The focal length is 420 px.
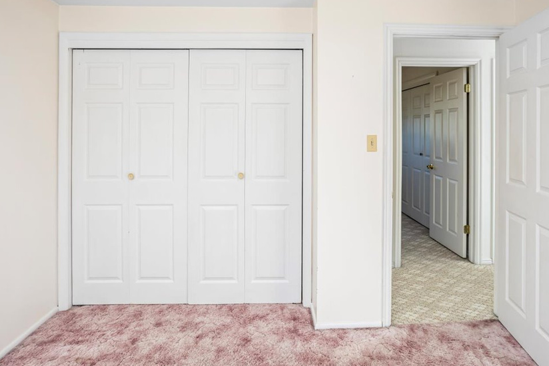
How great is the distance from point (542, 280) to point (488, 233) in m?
2.11

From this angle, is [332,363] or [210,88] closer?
[332,363]

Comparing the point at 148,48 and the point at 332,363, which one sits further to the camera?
the point at 148,48

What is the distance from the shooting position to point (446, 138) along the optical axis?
15.0 feet

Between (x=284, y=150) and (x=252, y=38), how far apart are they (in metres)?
0.83

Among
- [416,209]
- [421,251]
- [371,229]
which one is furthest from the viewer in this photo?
[416,209]

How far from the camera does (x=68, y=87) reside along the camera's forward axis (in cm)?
307

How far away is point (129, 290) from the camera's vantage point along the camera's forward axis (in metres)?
3.17

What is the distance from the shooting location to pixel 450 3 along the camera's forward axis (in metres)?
2.69

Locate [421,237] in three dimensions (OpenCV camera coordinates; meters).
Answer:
(1.87, 0.70, 5.23)

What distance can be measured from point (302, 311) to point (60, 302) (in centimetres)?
175

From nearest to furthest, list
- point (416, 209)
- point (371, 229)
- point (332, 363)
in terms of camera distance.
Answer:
point (332, 363) → point (371, 229) → point (416, 209)

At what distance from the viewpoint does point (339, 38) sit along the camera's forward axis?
8.78ft

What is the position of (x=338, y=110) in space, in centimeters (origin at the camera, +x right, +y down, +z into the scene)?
(41, -47, 269)

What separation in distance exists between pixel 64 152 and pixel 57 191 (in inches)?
11.3

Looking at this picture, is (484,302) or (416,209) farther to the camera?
(416,209)

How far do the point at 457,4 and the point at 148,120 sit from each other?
227cm

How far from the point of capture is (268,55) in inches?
122

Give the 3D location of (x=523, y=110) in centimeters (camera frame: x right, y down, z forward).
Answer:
(140, -41, 230)

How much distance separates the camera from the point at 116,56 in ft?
10.2

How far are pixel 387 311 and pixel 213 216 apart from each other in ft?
4.64

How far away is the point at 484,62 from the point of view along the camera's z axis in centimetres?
399

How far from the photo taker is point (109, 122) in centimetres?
313
